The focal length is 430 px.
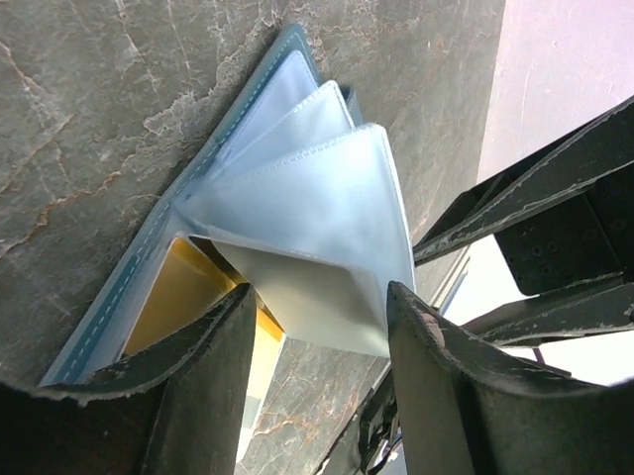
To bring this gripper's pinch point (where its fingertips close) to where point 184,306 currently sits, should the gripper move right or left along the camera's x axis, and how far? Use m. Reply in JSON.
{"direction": "left", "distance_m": 0.042}

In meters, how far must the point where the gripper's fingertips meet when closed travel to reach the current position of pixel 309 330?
0.025

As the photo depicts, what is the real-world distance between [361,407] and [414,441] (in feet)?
0.864

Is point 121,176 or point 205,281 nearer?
point 121,176

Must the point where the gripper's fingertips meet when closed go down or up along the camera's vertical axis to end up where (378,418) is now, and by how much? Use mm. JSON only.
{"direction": "down", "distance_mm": 138}

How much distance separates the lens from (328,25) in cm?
18.3

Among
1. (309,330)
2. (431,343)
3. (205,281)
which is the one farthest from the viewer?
(309,330)

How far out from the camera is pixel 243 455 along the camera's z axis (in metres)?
0.196

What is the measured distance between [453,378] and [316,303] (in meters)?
0.078

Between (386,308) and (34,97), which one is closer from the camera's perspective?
(34,97)

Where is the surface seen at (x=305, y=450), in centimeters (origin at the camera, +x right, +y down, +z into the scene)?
(-0.7, 13.4, 26.7)

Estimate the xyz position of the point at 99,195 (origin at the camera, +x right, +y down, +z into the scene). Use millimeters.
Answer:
(-55, -11, 110)

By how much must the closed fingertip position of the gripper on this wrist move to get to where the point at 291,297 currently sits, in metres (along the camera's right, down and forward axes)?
(-0.009, 0.002, -0.001)

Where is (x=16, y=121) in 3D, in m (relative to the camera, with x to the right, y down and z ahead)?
(-0.063, -0.024, 0.090)

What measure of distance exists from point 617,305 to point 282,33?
15.5 cm

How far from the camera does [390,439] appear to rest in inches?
15.21

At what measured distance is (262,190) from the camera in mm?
142

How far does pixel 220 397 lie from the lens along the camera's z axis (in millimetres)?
96

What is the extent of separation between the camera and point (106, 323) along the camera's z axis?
11.5 centimetres

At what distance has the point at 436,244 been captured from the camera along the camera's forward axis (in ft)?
0.535

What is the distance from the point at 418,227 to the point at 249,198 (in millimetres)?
263

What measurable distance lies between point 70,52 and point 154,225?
0.047 meters

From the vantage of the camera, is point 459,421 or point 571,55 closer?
point 459,421

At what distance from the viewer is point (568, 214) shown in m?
0.177

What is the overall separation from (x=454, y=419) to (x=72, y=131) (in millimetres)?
101

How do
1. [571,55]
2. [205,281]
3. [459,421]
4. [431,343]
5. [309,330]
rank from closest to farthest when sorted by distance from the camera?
[459,421]
[431,343]
[205,281]
[309,330]
[571,55]

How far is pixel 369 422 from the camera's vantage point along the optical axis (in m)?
0.354
